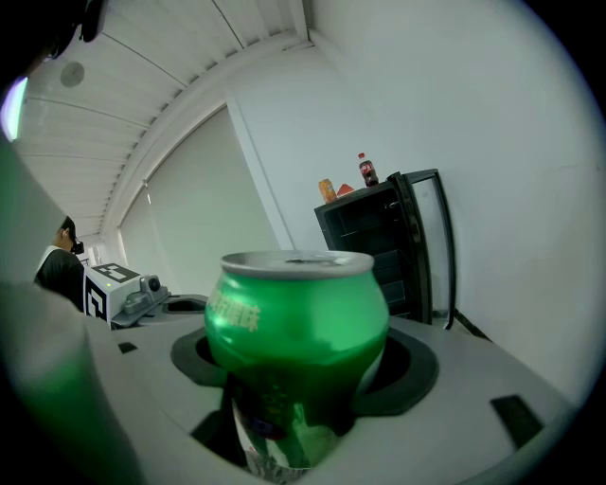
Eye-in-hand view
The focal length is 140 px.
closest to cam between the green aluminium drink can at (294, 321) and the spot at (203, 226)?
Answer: The green aluminium drink can at (294, 321), I think.
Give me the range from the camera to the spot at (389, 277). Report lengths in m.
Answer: The spot at (389, 277) sits about 0.846 m away.
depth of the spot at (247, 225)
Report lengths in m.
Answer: It's 1.125 m away.
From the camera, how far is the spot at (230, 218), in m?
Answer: Looks like 1.153 m.
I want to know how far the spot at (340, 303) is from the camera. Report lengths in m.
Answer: It's 0.076 m away.
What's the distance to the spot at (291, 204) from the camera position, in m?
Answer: That's 1.010 m.
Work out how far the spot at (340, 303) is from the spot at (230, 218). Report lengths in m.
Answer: That's roughly 1.280 m.
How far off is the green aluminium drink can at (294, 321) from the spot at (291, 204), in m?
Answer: Approximately 0.994 m.
